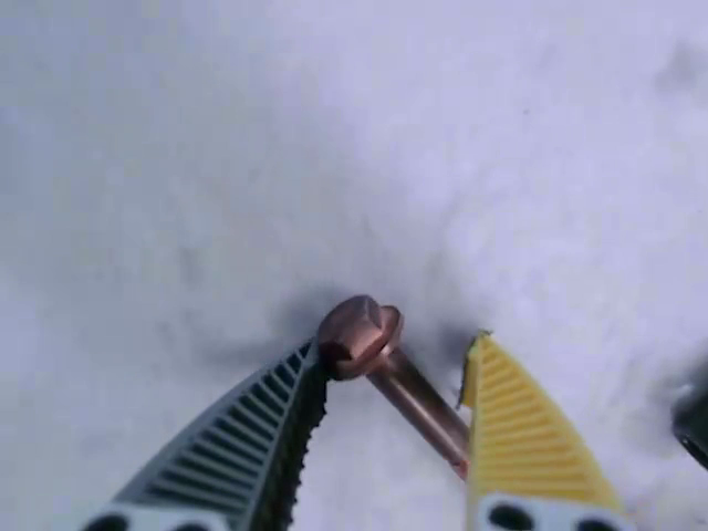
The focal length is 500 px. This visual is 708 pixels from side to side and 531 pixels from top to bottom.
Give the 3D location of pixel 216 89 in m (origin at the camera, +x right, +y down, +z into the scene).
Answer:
(-0.032, -0.040, 0.113)

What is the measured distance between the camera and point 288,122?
0.385ft

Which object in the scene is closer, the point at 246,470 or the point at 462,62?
the point at 246,470

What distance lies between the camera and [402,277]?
12.6 cm

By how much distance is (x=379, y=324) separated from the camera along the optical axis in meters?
0.11

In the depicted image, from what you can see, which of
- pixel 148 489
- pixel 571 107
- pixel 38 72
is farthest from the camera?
pixel 571 107

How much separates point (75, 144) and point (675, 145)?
151mm

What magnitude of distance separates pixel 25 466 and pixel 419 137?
0.12 meters

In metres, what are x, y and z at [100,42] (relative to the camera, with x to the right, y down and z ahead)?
(-0.056, -0.049, 0.109)

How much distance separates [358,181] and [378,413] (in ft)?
0.20

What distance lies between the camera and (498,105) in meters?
0.13

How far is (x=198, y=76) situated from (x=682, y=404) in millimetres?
156

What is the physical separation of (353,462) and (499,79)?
0.11m

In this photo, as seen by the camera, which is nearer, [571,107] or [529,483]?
[529,483]

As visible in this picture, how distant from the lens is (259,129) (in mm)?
116

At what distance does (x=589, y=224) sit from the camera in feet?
0.44

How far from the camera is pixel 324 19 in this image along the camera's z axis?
118mm

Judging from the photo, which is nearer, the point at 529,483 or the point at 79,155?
the point at 529,483

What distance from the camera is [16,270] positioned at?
0.370ft

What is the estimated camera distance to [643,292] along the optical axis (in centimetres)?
13.9

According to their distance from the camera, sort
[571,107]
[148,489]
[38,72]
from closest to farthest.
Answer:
1. [148,489]
2. [38,72]
3. [571,107]

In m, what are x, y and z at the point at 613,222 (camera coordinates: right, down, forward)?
(0.069, -0.012, 0.135)

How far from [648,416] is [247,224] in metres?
0.13
